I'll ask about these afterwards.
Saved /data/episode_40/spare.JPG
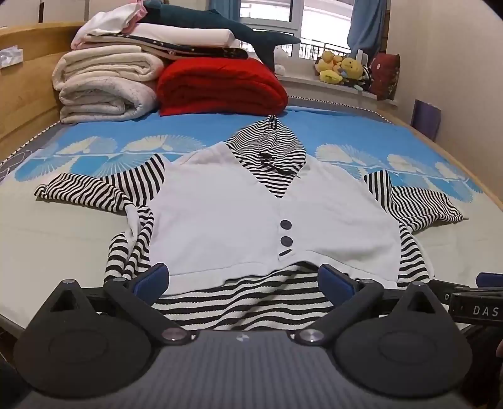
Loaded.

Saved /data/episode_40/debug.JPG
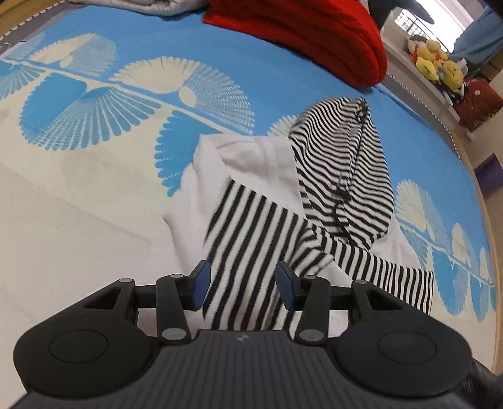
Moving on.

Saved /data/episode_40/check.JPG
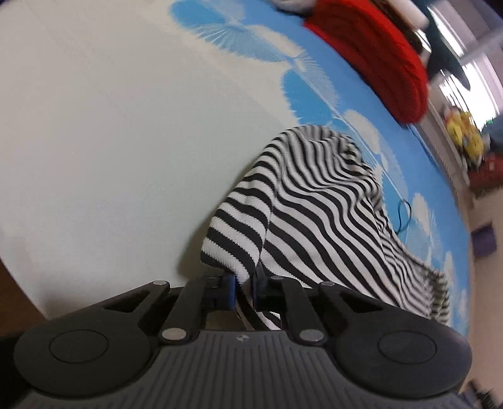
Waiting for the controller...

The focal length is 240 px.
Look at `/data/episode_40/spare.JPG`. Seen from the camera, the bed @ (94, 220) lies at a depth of 40.7 cm.
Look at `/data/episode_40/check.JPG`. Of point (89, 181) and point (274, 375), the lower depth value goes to point (274, 375).
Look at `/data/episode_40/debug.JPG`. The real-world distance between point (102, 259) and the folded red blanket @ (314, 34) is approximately 71.3 cm.
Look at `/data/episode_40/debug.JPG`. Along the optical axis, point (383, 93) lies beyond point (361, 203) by 32.3 cm.
